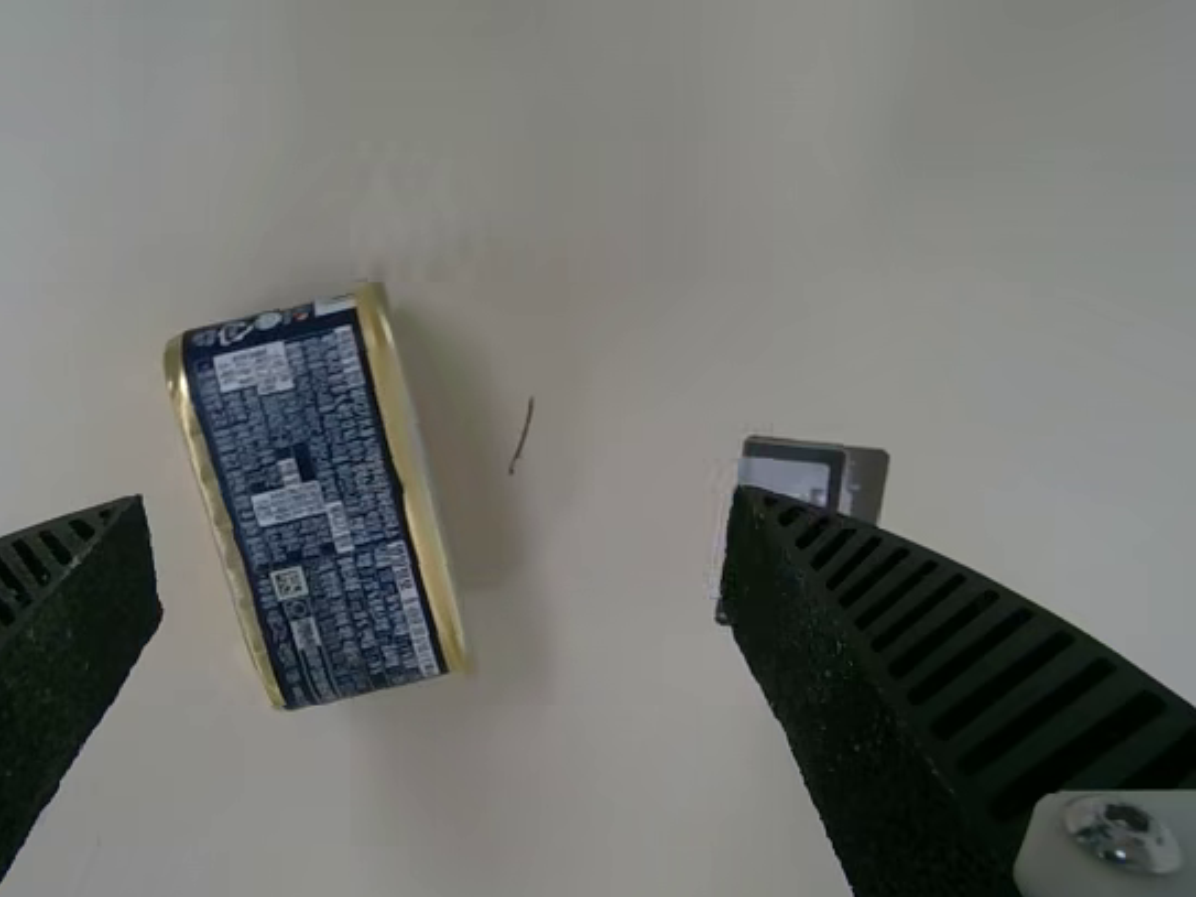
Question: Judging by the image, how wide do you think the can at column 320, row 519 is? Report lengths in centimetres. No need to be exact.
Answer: 5 cm.

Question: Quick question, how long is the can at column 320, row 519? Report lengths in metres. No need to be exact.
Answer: 0.09 m.

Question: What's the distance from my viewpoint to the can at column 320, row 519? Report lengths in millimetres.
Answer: 194 mm.

